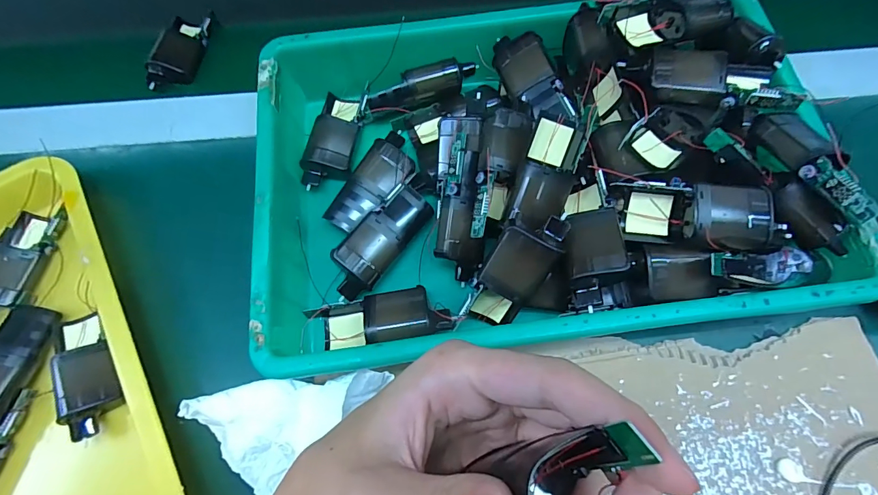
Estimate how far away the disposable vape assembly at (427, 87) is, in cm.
33.4
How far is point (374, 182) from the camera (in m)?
0.309
